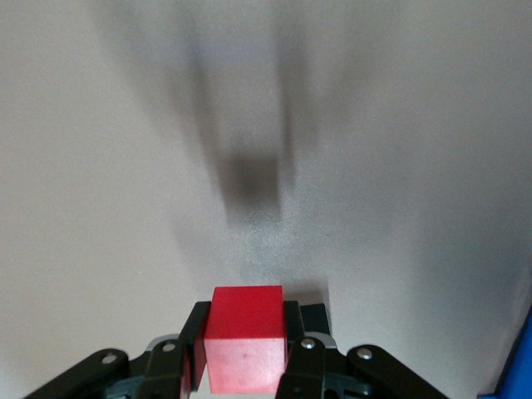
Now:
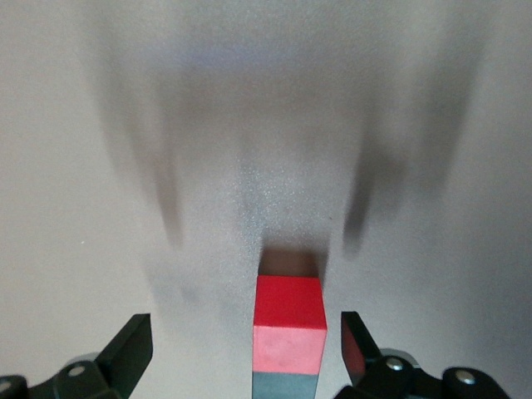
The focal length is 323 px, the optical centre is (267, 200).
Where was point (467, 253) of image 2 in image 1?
[430, 248]
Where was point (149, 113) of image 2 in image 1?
[187, 178]
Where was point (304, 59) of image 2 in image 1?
[298, 133]
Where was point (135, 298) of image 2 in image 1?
[182, 309]
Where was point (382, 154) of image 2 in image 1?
[360, 188]
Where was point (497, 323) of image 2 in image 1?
[459, 294]
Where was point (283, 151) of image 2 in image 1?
[288, 194]
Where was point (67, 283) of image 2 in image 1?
[128, 304]
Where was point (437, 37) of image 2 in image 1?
[389, 112]
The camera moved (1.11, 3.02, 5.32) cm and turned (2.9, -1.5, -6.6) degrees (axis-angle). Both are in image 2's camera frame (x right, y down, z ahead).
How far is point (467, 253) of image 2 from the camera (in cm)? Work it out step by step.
In image 1: (430, 248)
Lens distortion: small
With the camera's turn undone = (430, 248) rotated by (-2.9, 1.5, 6.6) degrees = (435, 285)
Parallax in x = 435 - 467 = -32 px
Pixels from centre = 435 - 267 = 168 px
Depth = (focal length × move right - pixels from centre × move ahead) / parallax = (323 × 1.11 - 168 × 5.32) / (-32) = (358.53 - 893.76) / (-32) = -535.23 / (-32) = 16.7 cm
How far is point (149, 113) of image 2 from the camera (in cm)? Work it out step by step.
In image 1: (187, 178)
Lens distortion: small
With the camera's turn undone = (187, 178) rotated by (-2.9, 1.5, 6.6) degrees = (198, 186)
Parallax in y = 186 - 113 = 73 px
Pixels from centre = 186 - 200 = -14 px
Depth = (focal length × move down - pixels from centre × move ahead) / parallax = (323 × 3.02 - (-14) × 5.32) / 73 = (975.46 - (-74.48)) / 73 = 1049.94 / 73 = 14.4 cm
